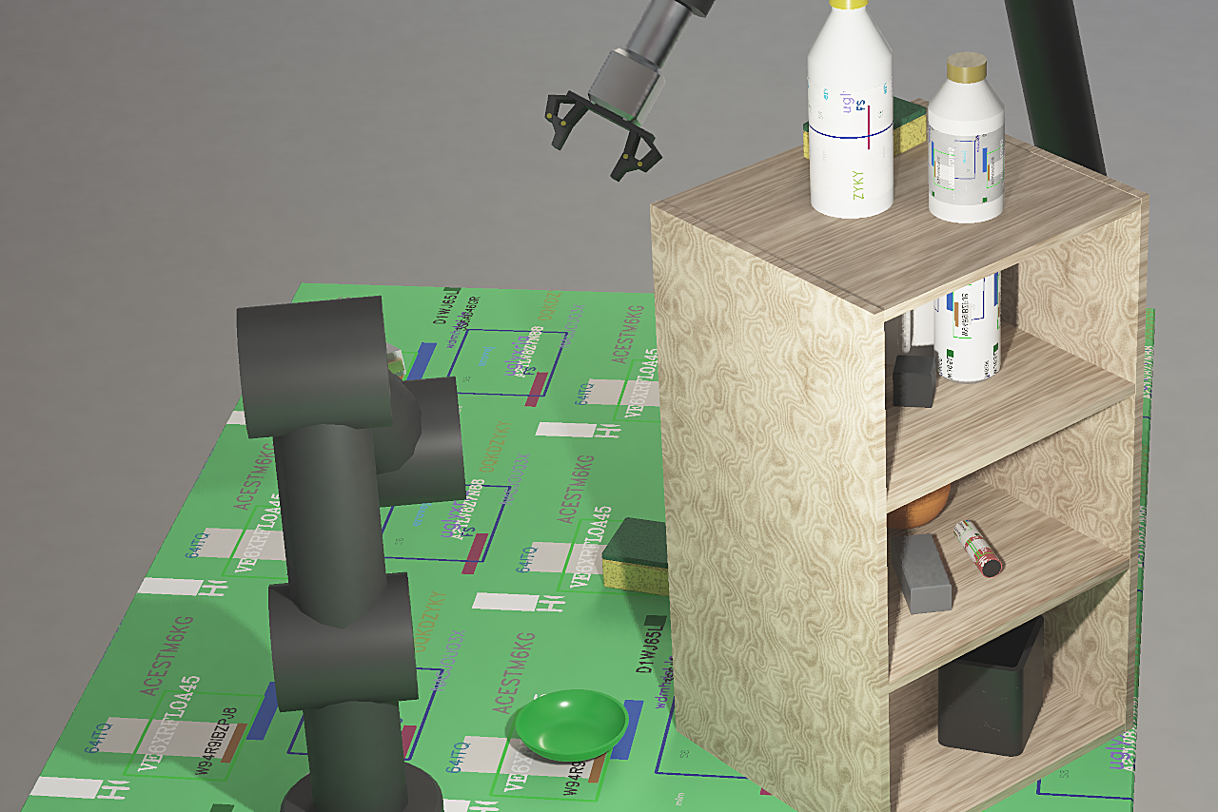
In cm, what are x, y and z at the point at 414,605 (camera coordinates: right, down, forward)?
(-17.9, 18.3, 303.9)

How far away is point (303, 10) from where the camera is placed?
21.706 ft

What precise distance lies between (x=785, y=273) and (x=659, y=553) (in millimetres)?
595

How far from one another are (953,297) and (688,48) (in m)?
3.79

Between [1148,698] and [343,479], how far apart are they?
2068 millimetres

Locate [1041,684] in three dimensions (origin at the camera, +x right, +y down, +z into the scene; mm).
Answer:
(368, 237, 2815)

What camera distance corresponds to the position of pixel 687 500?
2702mm

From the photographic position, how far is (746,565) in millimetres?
2665

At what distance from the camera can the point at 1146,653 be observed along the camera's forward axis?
4.46 m

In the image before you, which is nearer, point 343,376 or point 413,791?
point 343,376

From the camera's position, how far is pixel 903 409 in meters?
2.62

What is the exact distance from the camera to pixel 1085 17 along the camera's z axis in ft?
20.94

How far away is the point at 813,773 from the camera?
2.69 meters

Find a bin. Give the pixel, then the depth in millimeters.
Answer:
(993, 693), 2742 millimeters

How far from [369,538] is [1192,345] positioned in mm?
2861

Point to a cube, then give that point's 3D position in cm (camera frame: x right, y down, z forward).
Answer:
[913,381], at (24.1, -1.9, 261.5)

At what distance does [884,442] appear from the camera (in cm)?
247.4

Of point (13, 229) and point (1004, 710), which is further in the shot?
point (13, 229)

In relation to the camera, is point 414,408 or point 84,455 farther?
point 84,455
